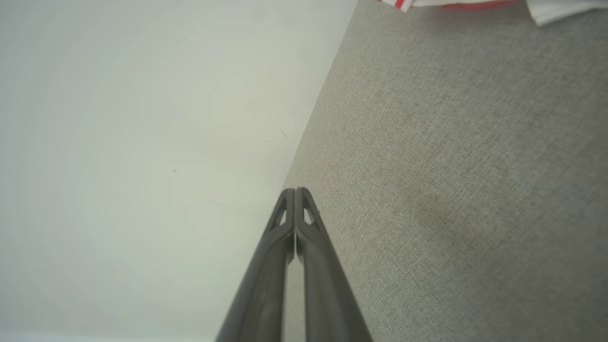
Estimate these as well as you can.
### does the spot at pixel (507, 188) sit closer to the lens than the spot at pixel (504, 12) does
yes

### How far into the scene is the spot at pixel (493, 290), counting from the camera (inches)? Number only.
4.4

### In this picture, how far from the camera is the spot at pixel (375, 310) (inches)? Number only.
6.8

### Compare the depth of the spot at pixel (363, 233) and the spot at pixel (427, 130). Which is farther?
spot at pixel (363, 233)

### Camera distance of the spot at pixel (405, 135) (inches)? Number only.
7.5

